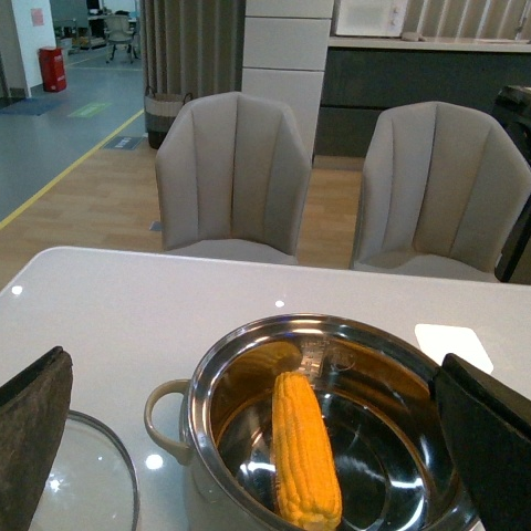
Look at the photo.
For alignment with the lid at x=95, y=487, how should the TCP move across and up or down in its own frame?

You'd move 12.6 cm to the left and 34.7 cm down.

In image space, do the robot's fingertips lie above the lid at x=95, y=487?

Yes.

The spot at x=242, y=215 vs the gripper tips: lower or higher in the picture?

In the picture, the spot at x=242, y=215 appears higher than the gripper tips.

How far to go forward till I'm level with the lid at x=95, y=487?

Roughly 20.3 cm ahead of the tips.

